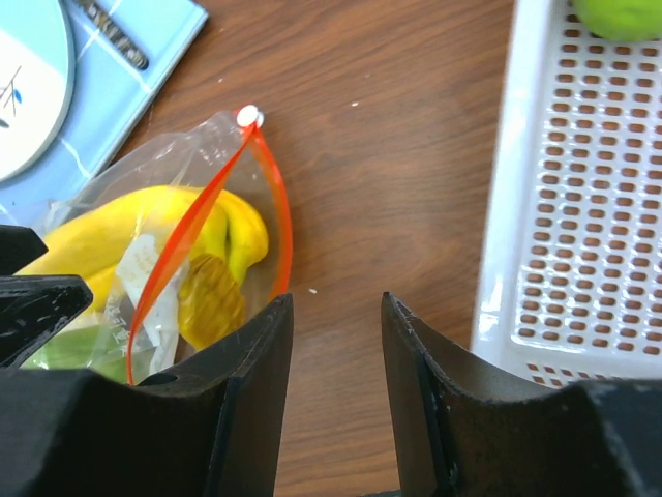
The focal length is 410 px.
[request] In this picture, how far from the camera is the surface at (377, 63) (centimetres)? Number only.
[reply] 28.9
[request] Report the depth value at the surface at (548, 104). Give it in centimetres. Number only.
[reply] 26.5
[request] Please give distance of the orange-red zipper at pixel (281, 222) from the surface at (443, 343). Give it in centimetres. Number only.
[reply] 21.8
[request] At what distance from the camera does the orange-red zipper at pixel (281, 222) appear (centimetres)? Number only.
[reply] 29.9
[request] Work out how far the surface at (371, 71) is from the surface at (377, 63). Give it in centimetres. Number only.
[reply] 0.7
